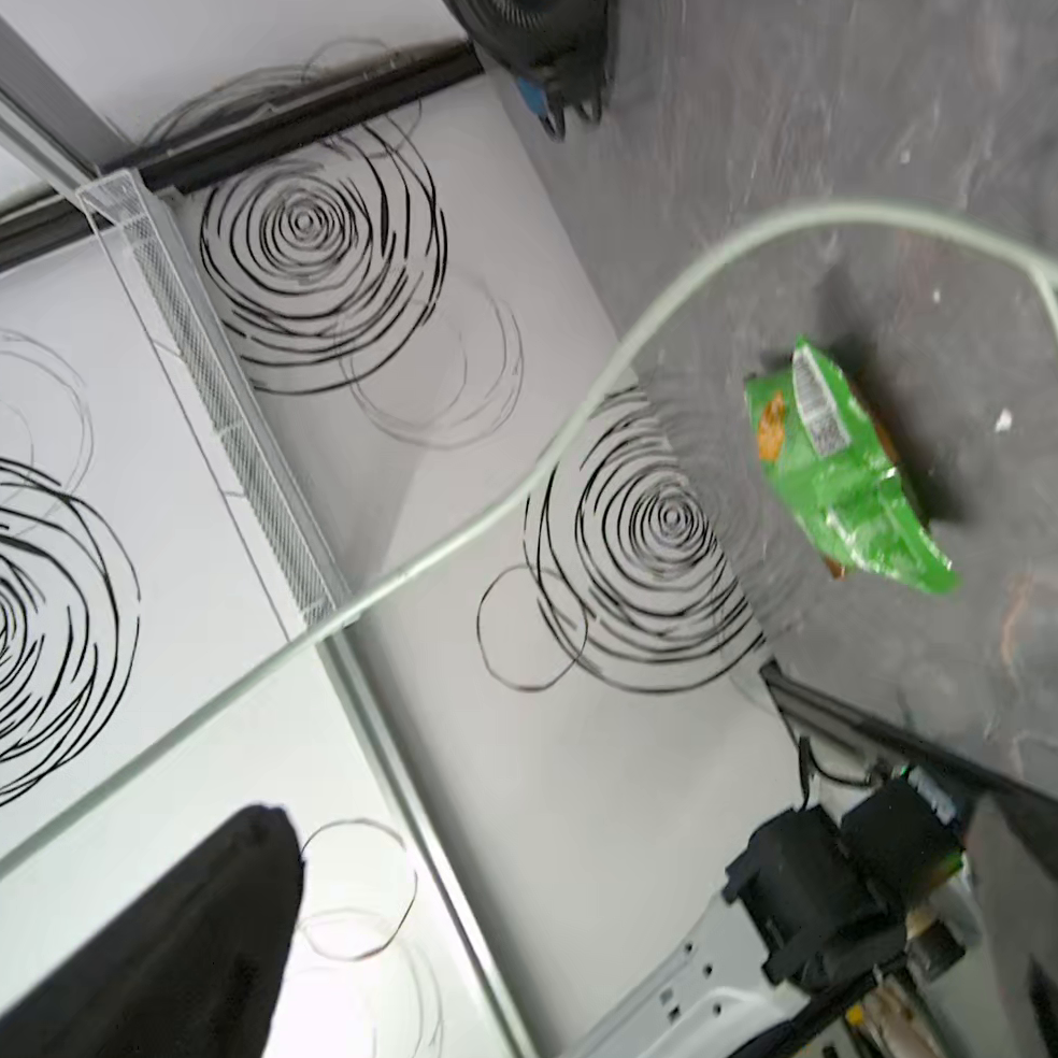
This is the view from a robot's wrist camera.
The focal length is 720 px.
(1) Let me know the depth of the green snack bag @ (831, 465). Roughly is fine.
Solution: 35 cm.
